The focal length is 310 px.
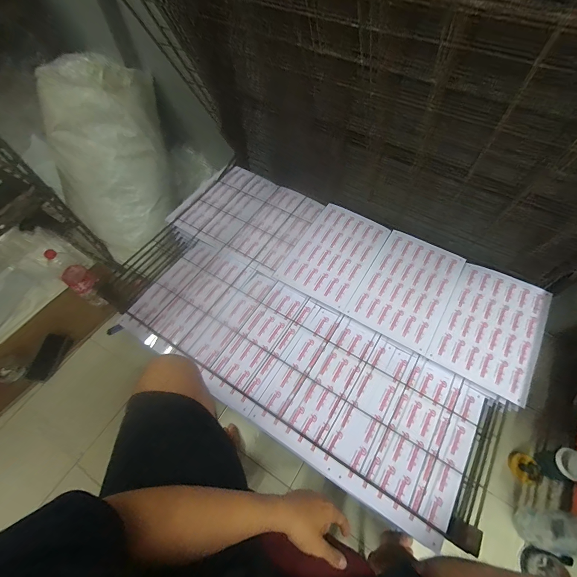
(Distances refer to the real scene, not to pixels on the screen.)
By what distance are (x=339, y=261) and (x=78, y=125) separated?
91.2cm

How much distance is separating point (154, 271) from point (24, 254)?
671mm

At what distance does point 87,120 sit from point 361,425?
3.891 feet

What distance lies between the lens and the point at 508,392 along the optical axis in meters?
0.67

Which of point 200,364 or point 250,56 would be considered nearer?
point 200,364

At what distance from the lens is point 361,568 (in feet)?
1.51

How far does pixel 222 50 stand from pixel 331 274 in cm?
67.8

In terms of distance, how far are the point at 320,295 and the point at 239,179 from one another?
1.739 feet

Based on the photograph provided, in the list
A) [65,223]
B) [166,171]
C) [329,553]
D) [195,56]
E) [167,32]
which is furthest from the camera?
[65,223]

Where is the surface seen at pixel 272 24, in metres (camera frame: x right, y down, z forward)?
(-0.041, -0.683, 0.794)

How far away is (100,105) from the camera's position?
0.98m

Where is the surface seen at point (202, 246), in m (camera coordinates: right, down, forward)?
(-0.258, -0.125, 0.922)

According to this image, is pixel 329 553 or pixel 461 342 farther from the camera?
pixel 461 342

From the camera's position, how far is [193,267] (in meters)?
0.88

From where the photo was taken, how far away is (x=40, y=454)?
1031mm

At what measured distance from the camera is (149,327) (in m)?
0.78

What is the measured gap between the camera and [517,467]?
0.89 meters

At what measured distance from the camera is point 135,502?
1.158ft

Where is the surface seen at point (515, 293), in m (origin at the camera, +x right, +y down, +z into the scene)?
(0.581, 0.014, 0.787)

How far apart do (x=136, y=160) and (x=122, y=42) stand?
1.439 feet

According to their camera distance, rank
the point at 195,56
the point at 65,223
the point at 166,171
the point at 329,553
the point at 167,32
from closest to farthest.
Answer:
the point at 329,553 < the point at 167,32 < the point at 195,56 < the point at 166,171 < the point at 65,223

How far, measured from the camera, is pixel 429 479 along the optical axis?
1.996 feet

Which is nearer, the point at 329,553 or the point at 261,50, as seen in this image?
the point at 329,553
